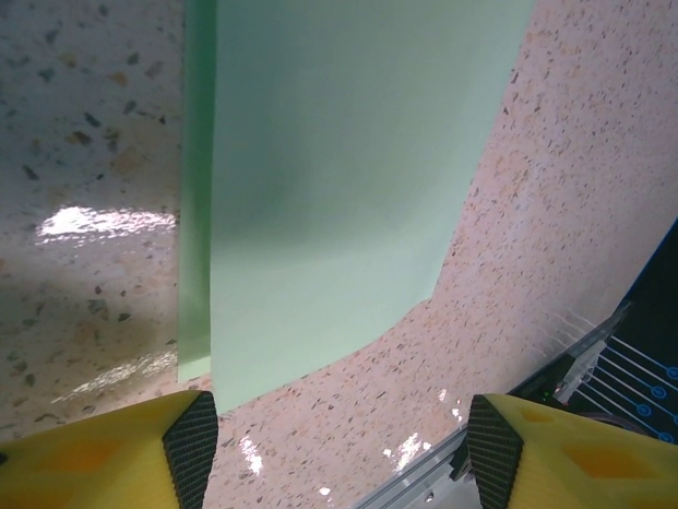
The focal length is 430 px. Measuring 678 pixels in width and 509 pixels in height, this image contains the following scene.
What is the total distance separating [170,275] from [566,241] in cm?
23.8

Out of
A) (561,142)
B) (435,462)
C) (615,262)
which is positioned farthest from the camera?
(615,262)

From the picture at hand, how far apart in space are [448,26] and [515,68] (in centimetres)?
3.9

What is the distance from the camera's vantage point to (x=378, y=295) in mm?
144

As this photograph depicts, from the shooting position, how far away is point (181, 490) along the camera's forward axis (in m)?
0.08

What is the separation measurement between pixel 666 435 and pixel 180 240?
761mm

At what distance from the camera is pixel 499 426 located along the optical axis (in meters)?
0.08

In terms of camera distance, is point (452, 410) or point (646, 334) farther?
point (646, 334)

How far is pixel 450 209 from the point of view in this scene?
0.15 metres

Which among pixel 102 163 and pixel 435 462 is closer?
pixel 102 163

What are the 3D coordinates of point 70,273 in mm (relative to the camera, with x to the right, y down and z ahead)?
(-47, 3, 74)

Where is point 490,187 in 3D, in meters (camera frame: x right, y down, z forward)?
(0.056, -0.025, 0.157)

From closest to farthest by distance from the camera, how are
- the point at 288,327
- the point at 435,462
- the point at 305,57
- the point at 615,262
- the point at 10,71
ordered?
the point at 10,71 → the point at 305,57 → the point at 288,327 → the point at 435,462 → the point at 615,262

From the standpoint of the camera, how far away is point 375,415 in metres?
0.20

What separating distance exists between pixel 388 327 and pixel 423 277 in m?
0.02

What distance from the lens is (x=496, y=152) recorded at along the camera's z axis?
147 mm

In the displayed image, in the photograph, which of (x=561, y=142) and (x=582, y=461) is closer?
(x=582, y=461)

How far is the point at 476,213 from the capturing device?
0.528 ft

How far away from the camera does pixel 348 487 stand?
8.92 inches

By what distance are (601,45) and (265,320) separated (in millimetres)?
157

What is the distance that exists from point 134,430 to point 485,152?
0.417ft

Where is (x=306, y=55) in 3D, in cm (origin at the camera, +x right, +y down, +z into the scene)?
(-0.6, -3.9, 8.2)

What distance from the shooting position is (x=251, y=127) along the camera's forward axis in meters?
0.08
